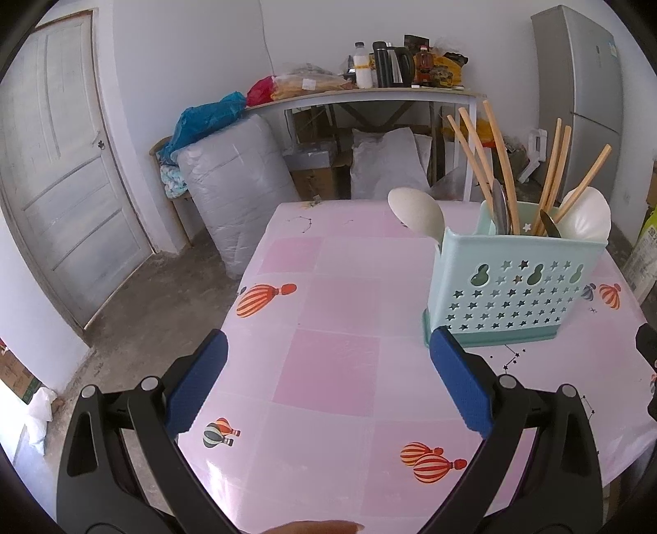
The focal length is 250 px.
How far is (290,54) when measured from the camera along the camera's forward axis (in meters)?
1.770

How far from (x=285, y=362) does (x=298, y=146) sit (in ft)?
4.937

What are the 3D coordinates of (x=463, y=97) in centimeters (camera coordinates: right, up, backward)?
(51.9, 63.6, -72.9)

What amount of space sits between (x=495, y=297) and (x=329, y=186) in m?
1.292

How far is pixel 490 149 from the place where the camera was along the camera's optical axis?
1.461 m

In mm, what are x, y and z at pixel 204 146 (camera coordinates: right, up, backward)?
(-502, 457, -844)

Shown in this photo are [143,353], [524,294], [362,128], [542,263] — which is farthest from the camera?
[362,128]

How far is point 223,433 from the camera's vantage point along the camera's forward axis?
0.192 metres

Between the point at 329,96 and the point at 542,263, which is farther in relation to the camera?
the point at 329,96

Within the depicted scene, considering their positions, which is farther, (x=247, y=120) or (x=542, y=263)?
(x=247, y=120)

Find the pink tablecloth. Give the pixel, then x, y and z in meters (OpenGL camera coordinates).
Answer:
(329, 362), at (-0.001, -0.107, -0.253)

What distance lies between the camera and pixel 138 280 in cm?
127.0

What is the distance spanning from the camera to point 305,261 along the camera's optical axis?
1.296ft

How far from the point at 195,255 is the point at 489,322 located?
5.017 feet

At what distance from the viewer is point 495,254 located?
166mm

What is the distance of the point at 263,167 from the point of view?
96.1cm

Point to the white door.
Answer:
[61,197]

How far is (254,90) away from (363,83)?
53.3cm

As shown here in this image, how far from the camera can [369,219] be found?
0.475 metres
